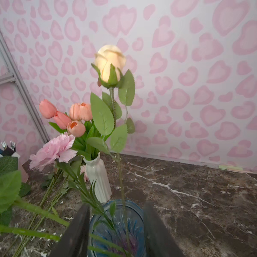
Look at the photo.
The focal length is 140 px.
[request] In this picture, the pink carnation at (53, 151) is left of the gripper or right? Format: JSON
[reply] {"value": "left"}
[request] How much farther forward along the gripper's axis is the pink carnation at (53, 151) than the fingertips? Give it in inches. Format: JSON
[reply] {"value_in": 4.1}
